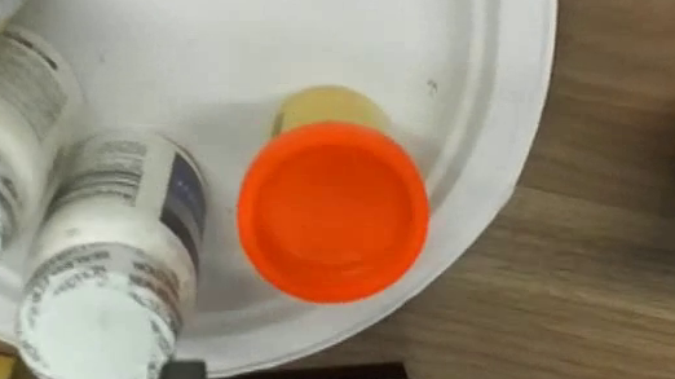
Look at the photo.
Operator: Give the depth of the purple-blue label located at (181, 202) relative to the camera. Report lengths in inches.
Robot: 10.6 inches.
Operator: Identify the one closer to the camera: the orange lid located at (334, 214) or the spot at pixel (219, 236).
Robot: The orange lid located at (334, 214).
Operator: am i right that the spot at pixel (47, 276) is further from camera than the spot at pixel (644, 207)
Robot: No.
Operator: Estimate the distance from the camera to the spot at pixel (568, 377). Report lengths in inches.
Robot: 13.6 inches.
